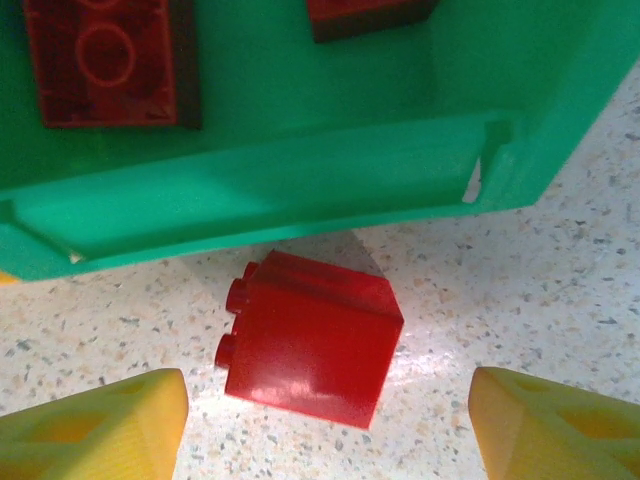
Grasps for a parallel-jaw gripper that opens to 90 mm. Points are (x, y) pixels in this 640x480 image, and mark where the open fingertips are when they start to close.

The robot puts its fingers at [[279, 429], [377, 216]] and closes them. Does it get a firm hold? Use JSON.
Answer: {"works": false, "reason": "blocked"}

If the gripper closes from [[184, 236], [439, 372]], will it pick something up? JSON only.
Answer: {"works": false, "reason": "blocked"}

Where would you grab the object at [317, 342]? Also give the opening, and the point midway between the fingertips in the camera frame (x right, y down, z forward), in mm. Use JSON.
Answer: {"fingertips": [[202, 286], [413, 347]], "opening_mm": 67, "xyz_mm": [-4, 22, 118]}

